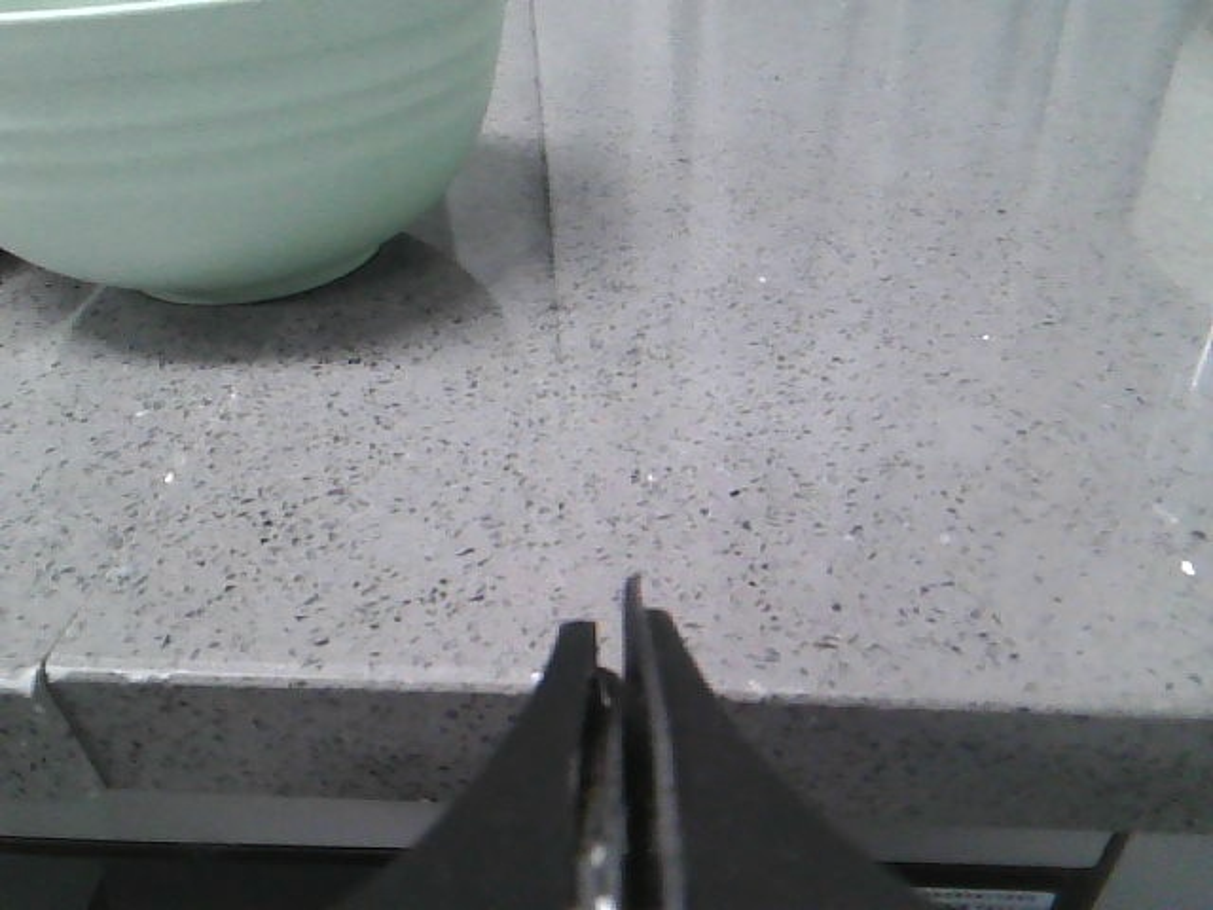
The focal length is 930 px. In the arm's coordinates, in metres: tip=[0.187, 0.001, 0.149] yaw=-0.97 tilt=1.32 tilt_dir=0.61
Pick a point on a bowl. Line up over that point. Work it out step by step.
Bowl: pixel (230, 143)
Spot straight below the gripper: (638, 882)
Gap right in the image ≈ -0.090 m
Gap up in the image ≈ 0.145 m
Image right, in the arm's axes = (cos(yaw), sin(yaw)) = (cos(-0.97), sin(-0.97)) = (0.565, -0.825)
Image up, in the arm's axes = (-sin(yaw), cos(yaw)) = (0.825, 0.565)
Move = gap right × image right + gap up × image up = -0.090 × (0.565, -0.825) + 0.145 × (0.825, 0.565) = (0.069, 0.156) m
Goal = tip + move = (0.187, 0.001) + (0.069, 0.156) = (0.256, 0.157) m
Distance to move = √(0.069² + 0.156²) = 0.171 m
Lined up before the move (within 0.02 m)? 0.171 ≥ 0.02, so no
